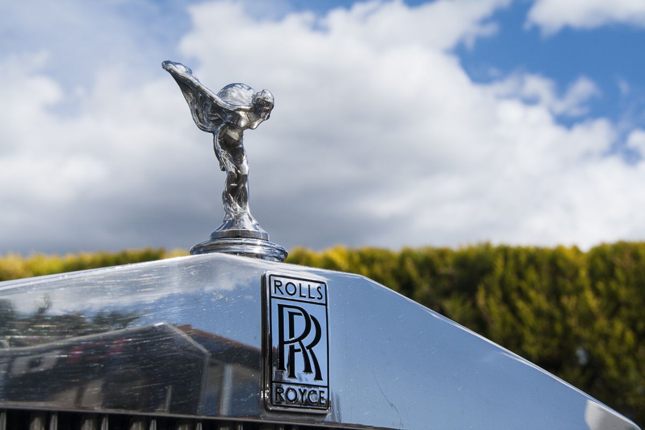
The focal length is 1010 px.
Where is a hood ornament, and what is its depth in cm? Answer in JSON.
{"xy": [231, 160], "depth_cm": 48.9}
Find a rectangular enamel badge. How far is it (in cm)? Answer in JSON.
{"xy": [296, 344], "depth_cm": 42.0}
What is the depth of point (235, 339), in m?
0.412
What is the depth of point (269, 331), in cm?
41.7
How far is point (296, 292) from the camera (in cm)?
43.1
